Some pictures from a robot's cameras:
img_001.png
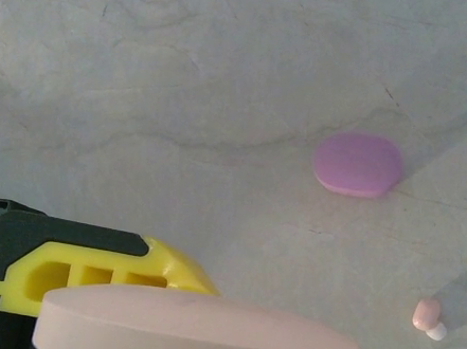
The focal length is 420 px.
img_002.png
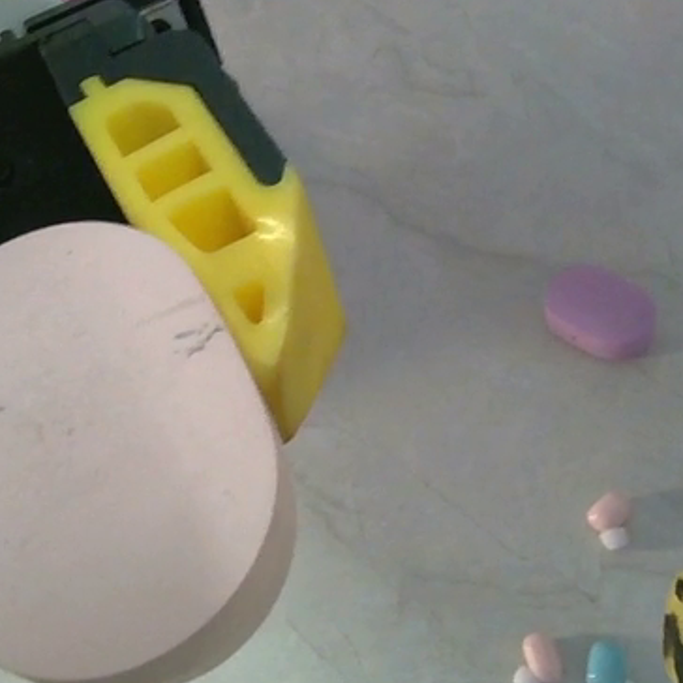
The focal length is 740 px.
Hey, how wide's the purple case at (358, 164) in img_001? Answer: Around 43 millimetres.
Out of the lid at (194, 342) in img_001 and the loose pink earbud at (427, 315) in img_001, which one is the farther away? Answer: The loose pink earbud.
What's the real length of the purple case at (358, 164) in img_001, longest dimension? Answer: Around 60 millimetres.
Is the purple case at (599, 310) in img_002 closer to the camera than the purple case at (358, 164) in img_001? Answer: Nope.
